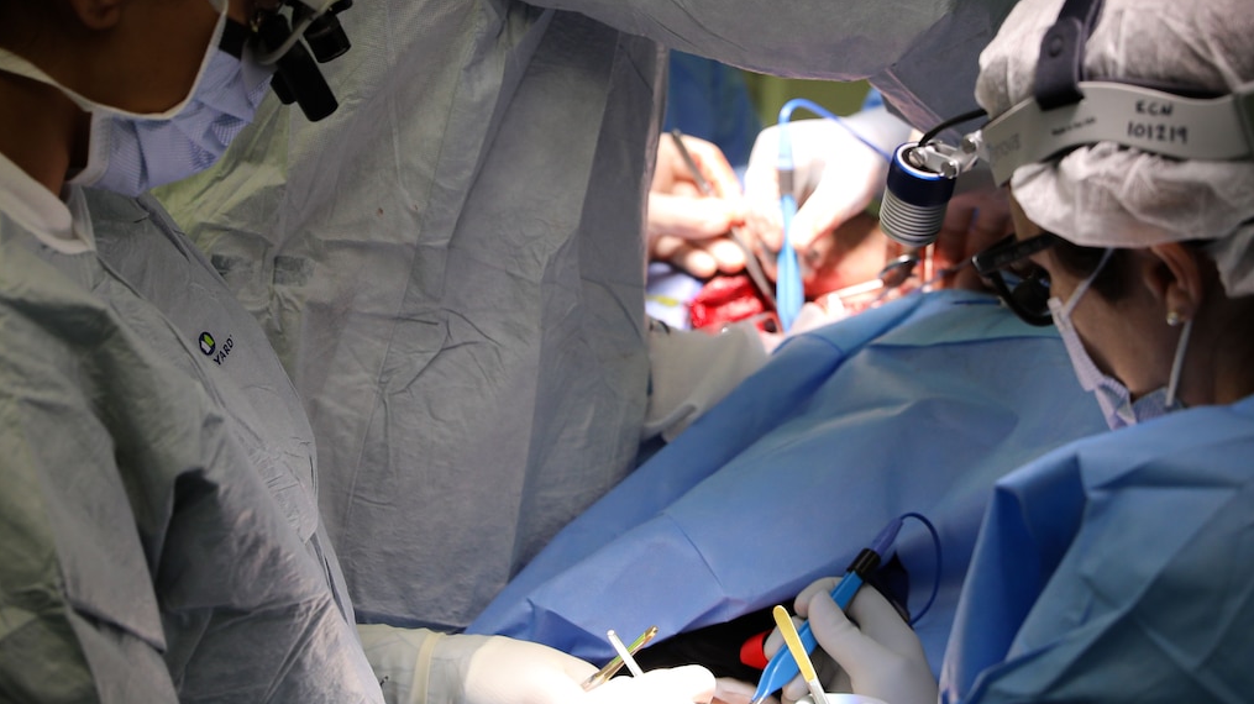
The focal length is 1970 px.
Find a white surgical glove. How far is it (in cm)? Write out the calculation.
Location: (468, 681)
Opposite edges: (370, 668), (582, 691)
Size in pixels = √((582 − 370)² + (691 − 668)²) = 213 px
True size ≈ 12.0 cm
Distance from the camera = focal length × true size / size in pixels = 1970 × 12.0 / 213 = 111.0 cm
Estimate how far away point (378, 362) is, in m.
1.172
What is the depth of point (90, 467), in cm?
80.5
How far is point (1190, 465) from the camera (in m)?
0.799
